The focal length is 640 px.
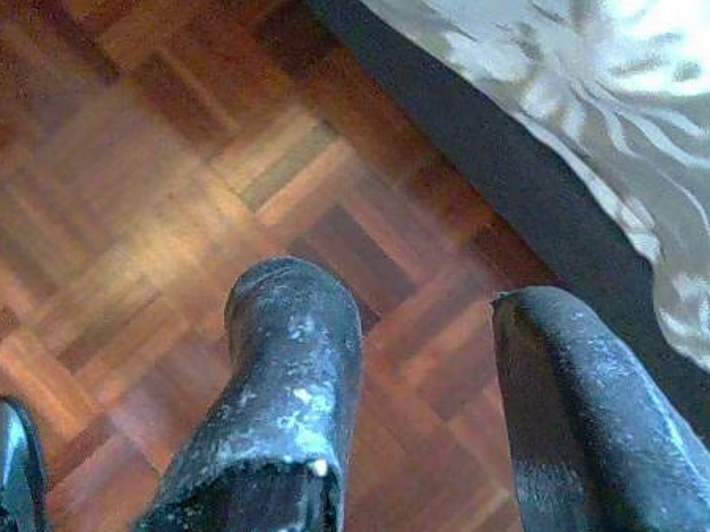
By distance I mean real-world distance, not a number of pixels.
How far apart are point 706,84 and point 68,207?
630 millimetres

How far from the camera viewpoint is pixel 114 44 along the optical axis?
0.699 meters

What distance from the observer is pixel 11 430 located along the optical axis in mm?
635

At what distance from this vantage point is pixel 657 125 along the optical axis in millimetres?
303

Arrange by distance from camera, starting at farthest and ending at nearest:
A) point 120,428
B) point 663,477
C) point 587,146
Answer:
point 120,428 → point 587,146 → point 663,477

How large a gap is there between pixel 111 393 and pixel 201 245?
0.182m

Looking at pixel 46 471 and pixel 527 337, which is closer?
pixel 527 337

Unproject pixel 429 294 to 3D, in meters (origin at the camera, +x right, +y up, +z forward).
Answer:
(0.080, -0.032, 0.688)

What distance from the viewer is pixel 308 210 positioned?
27.20 inches

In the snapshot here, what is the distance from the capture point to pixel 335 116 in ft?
2.265

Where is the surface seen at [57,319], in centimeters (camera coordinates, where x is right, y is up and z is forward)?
(-31.6, -5.7, 69.0)

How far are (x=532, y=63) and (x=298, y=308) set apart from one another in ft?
0.999

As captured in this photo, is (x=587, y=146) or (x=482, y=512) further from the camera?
(x=482, y=512)

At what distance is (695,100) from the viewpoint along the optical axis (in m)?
0.278

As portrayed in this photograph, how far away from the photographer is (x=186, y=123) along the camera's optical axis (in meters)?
0.696

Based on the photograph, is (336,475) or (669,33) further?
(669,33)

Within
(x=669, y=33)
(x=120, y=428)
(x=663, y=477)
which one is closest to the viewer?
(x=663, y=477)

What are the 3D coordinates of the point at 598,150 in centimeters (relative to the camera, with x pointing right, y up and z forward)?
(14.1, 6.7, 35.9)

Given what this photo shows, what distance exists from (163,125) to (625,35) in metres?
0.536

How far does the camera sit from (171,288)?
2.250 ft

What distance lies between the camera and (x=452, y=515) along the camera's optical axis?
0.682 meters

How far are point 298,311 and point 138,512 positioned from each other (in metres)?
0.685

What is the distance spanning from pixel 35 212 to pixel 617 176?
598 millimetres
